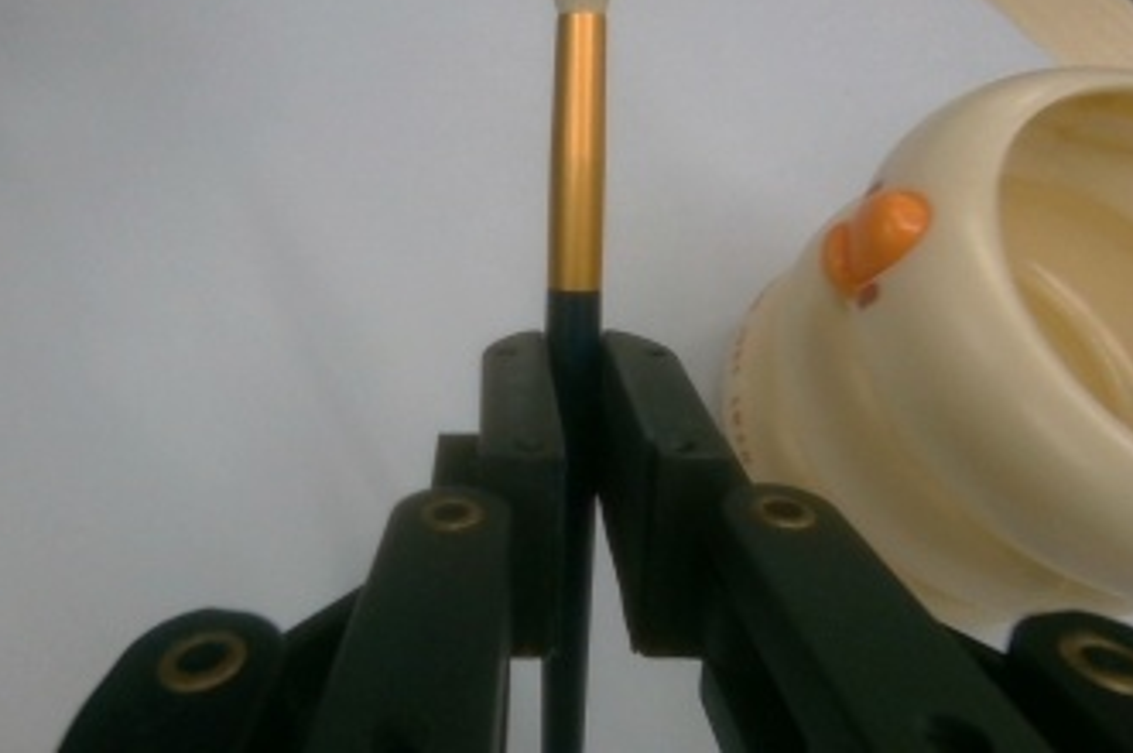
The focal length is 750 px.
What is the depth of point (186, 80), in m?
0.235
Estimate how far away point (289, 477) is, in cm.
19.3
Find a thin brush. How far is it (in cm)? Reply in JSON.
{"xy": [580, 42], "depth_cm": 8.6}
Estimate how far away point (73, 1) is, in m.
0.241
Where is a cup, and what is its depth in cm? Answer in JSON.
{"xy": [980, 381], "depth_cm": 11.9}
